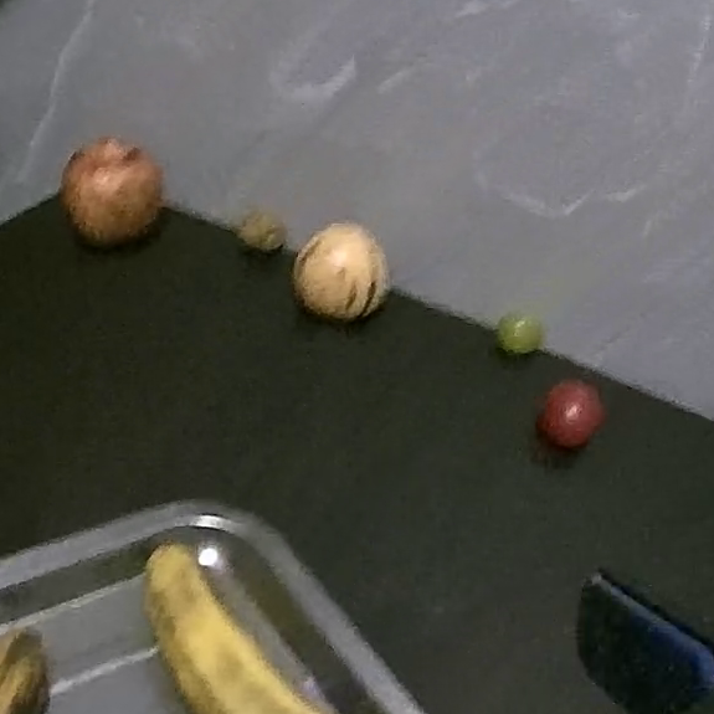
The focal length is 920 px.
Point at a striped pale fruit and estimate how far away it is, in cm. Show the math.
Location: (342, 270)
Endpoints: (340, 222), (340, 323)
Span in pixels = 323 - 222 = 101 px
Real span ~ 5.5 cm
Depth = focal length * real span / span in pixels = 920 * 5.5 / 101 = 50.1 cm
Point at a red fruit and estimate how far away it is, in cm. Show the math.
Location: (570, 411)
Endpoints: (558, 452), (585, 381)
Span in pixels = sqrt((585 - 558)**2 + (452 - 381)**2) = 76 px
Real span ~ 3.7 cm
Depth = focal length * real span / span in pixels = 920 * 3.7 / 76 = 44.8 cm
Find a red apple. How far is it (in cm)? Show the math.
Location: (109, 189)
Endpoints: (89, 144), (138, 242)
Span in pixels = sqrt((138 - 89)**2 + (242 - 144)**2) = 110 px
Real span ~ 6.6 cm
Depth = focal length * real span / span in pixels = 920 * 6.6 / 110 = 55.2 cm
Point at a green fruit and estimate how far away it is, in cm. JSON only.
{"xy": [519, 334], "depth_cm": 49.3}
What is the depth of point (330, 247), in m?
0.490
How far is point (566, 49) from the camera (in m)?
0.423
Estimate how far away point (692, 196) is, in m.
0.427
